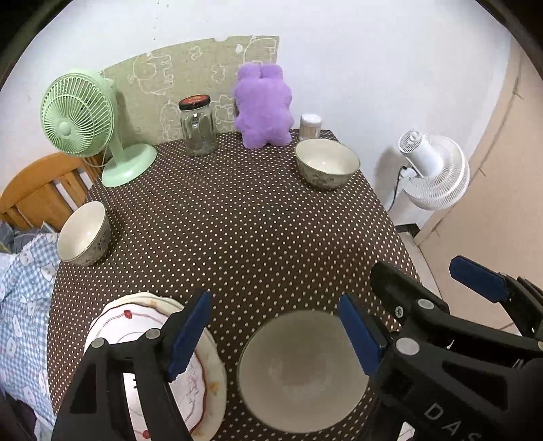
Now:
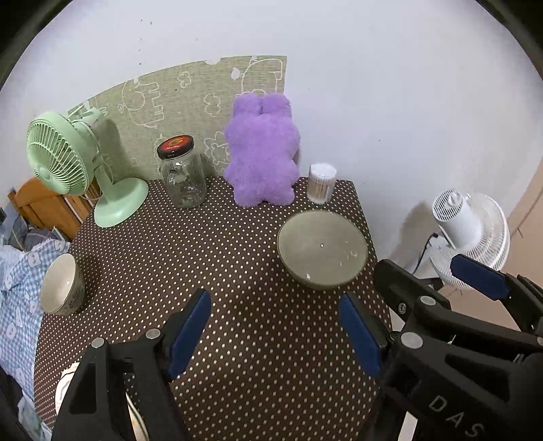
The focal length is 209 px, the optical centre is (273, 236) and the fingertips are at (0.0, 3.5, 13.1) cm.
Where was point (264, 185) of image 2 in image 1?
[270, 128]
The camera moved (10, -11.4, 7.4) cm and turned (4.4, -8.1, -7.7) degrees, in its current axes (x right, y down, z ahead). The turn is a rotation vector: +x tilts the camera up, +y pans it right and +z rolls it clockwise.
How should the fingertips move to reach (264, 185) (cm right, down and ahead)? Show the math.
In image 1: (270, 128)
Lens distortion: small
Without the rotation = (270, 128) rotated by (-4.4, 8.1, 7.7) degrees = (312, 149)
Disparity in x = 312 - 264 = 48 px
Pixels from centre = 312 - 273 = 39 px
Depth = (focal length · move right - pixels from centre · move ahead) / disparity = (209 · 10 - 39 · 7.4) / 48 = (2090 - 288.6) / 48 = 1801.4 / 48 = 37.5 cm
Right of the camera ≈ -1.6 cm
Down from the camera ≈ -9.4 cm
Offset = (right, down, depth) - fingertips = (-1.6, -9.4, 37.5) - (0.0, 3.5, 13.1) = (-1.6, -12.9, 24.4) cm
Between the fingers? no
